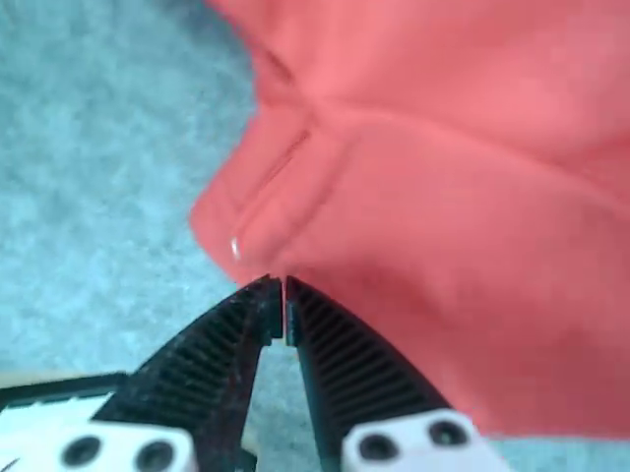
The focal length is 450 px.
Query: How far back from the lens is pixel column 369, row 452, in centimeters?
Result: Roughly 7.6 cm
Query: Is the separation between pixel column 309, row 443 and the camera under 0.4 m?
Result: Yes
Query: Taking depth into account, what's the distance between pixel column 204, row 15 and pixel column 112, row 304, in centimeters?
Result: Roughly 9.1 cm
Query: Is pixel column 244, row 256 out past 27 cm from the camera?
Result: No
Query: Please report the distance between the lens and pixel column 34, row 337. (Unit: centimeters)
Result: Roughly 15.0 cm
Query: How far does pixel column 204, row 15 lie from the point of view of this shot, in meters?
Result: Roughly 0.100 m
